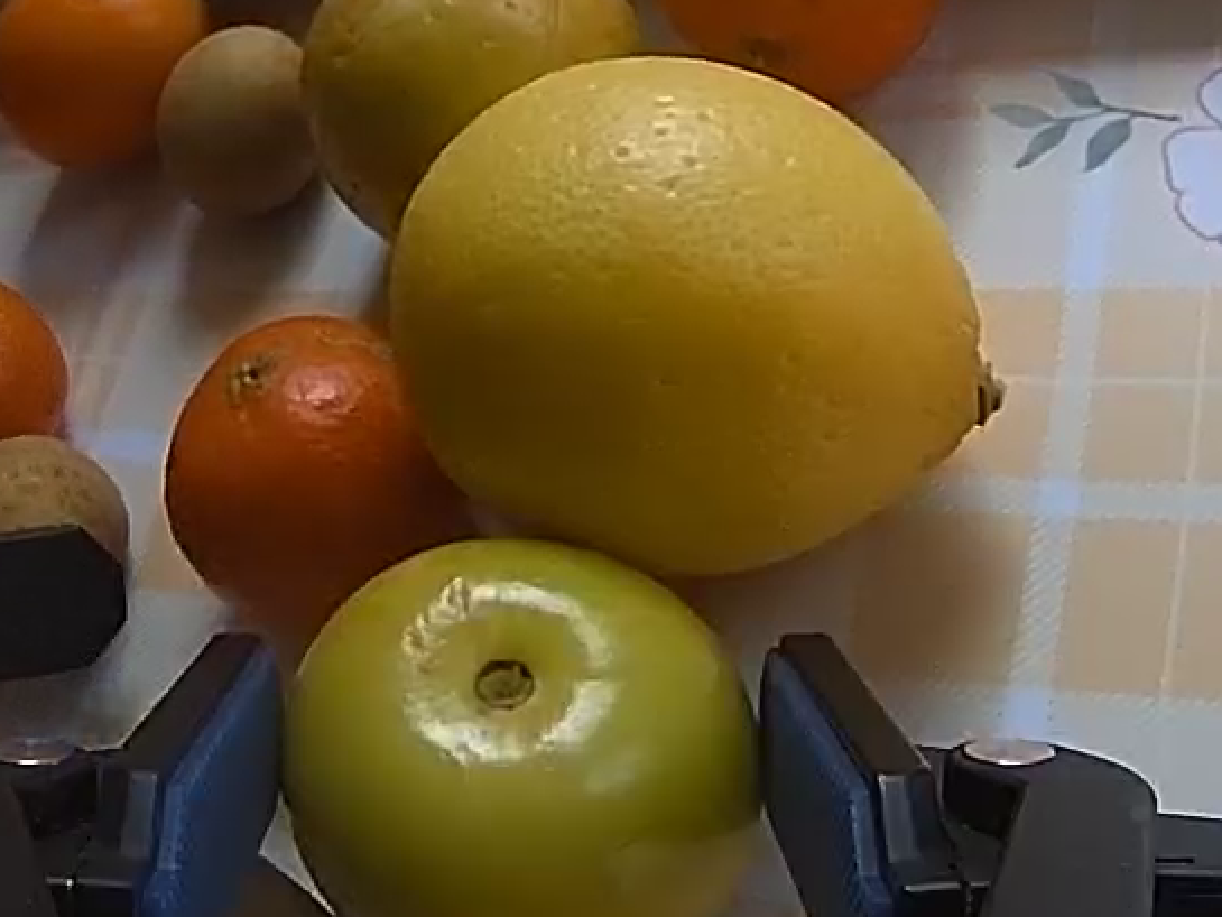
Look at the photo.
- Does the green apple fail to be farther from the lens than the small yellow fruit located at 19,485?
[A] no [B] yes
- [B]
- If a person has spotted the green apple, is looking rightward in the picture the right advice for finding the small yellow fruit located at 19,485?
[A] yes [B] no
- [B]
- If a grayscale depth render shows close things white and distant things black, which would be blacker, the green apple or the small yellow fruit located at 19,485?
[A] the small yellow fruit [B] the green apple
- [A]
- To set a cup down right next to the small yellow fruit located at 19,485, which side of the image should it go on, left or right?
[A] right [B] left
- [B]
